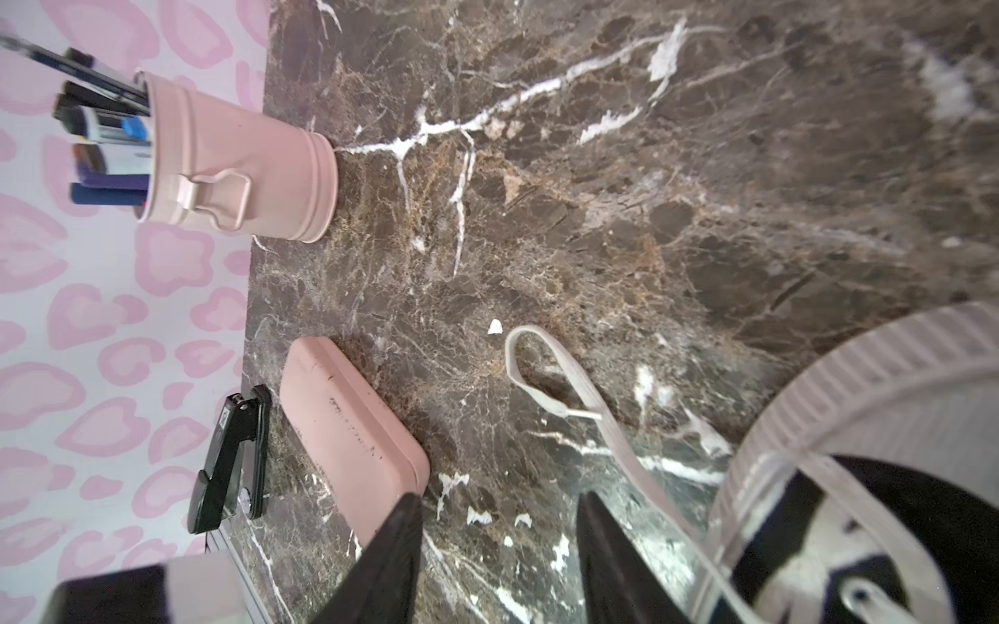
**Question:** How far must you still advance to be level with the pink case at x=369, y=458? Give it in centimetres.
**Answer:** Estimated 10.5 cm.

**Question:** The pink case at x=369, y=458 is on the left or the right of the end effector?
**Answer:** The answer is left.

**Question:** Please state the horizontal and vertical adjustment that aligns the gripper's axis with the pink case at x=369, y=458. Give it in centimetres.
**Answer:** Move 8.2 cm left and 9.6 cm down.

